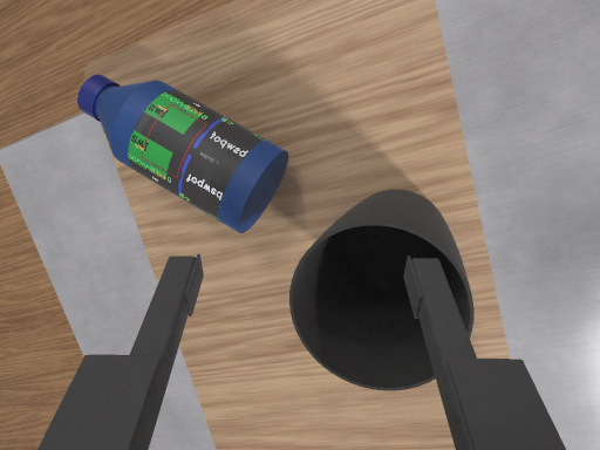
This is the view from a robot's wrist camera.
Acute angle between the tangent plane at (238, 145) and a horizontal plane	53 deg
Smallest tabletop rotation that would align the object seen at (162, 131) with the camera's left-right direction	27 deg
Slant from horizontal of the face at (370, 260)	0 deg
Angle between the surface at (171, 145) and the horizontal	13 deg
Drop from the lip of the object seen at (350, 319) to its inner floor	4 in
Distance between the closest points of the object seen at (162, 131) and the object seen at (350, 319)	2 in
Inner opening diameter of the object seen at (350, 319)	3 in
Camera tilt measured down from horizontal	68 deg
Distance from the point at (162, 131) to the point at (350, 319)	6 in
